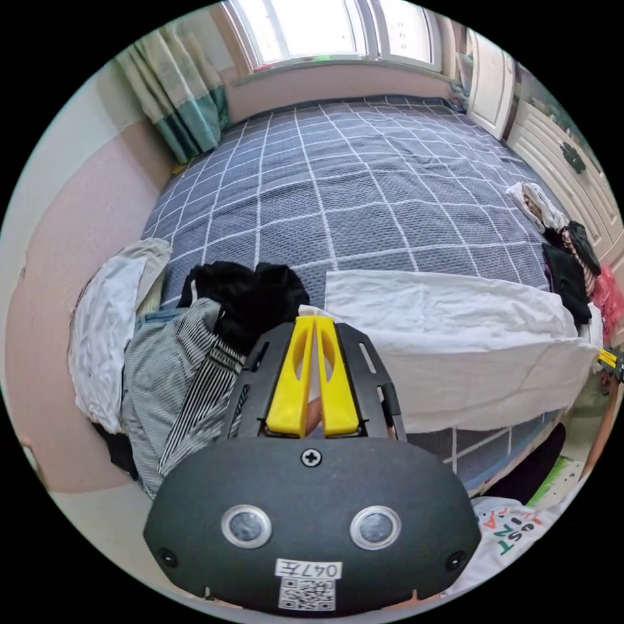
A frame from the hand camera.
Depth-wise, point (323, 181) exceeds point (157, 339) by 17.3 cm.
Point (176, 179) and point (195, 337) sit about 115.8 cm from each other.
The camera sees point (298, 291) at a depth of 35.1 cm.
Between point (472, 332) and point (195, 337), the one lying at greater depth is point (472, 332).
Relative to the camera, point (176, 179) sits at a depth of 72.0 cm.
